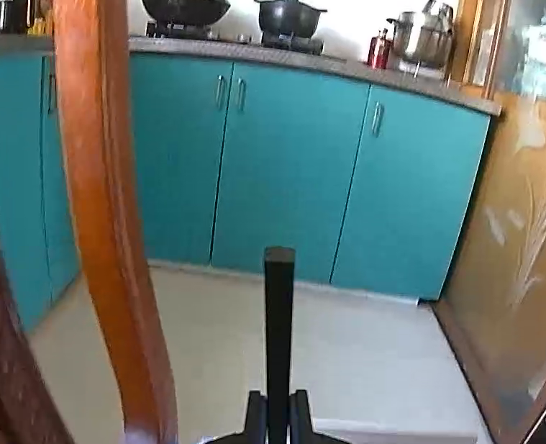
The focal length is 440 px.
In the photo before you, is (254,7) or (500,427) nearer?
(500,427)

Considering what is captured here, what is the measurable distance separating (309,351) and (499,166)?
2.731ft

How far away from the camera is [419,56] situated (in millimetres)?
1605

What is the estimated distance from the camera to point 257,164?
139.4 centimetres

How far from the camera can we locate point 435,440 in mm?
211

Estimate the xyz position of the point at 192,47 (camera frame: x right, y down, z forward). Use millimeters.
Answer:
(-241, -541, 1271)

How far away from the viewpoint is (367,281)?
5.020 ft

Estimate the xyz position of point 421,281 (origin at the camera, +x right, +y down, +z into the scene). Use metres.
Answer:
(0.533, 0.203, 1.522)

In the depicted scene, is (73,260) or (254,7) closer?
(73,260)

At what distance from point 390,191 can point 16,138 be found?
43.29 inches

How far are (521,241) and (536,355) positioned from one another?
1.085 feet

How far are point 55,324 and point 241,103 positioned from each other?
85.6 cm

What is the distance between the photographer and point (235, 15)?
64.45 inches

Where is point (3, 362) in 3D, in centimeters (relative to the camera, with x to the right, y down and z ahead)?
(-9.5, 4.5, 12.9)

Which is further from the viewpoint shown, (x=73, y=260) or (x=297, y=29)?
(x=297, y=29)

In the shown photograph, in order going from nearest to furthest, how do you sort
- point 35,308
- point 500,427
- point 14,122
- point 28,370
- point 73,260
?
point 28,370
point 14,122
point 500,427
point 35,308
point 73,260

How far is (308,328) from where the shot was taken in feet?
4.358

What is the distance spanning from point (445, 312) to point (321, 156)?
0.704 m

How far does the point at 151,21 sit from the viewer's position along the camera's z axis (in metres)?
1.431

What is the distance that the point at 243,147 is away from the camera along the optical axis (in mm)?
1377

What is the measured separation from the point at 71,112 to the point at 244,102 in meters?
1.172

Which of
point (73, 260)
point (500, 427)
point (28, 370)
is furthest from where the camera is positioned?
point (73, 260)

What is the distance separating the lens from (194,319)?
1.279m
